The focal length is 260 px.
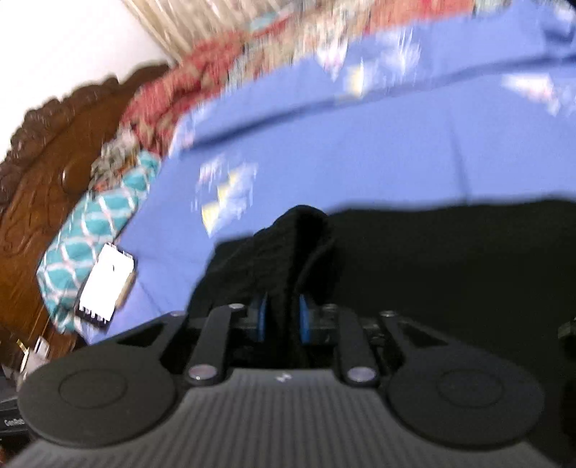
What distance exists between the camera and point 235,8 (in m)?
1.00

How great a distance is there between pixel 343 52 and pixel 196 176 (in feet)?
1.37

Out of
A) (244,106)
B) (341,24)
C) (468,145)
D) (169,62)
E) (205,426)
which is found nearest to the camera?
(205,426)

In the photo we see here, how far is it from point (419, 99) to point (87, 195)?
98.3 centimetres

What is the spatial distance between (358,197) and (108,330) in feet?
1.62

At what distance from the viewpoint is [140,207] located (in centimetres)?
71.0

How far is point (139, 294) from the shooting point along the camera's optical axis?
42.4cm

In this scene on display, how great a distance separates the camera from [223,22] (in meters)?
1.08

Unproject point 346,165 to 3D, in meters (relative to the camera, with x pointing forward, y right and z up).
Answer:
(0.326, 0.083, 0.085)

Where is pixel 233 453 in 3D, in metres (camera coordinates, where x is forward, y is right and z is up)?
(0.035, -0.008, -0.039)

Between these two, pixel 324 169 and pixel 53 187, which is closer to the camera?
pixel 324 169

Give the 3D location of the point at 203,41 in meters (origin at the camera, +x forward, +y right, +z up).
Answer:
(0.991, -0.361, 0.889)

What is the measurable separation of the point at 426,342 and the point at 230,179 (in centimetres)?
44.5

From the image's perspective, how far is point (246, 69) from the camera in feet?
2.17

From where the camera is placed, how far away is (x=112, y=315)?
1.436 ft

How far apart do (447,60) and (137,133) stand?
3.191 feet

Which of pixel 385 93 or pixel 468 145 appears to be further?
pixel 385 93

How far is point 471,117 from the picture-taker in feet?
0.81

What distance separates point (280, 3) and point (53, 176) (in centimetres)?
123.5

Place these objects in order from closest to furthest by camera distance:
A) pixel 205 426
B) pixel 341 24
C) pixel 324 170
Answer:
pixel 205 426 < pixel 324 170 < pixel 341 24

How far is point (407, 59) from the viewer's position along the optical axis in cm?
35.5

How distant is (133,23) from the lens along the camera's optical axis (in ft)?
3.38
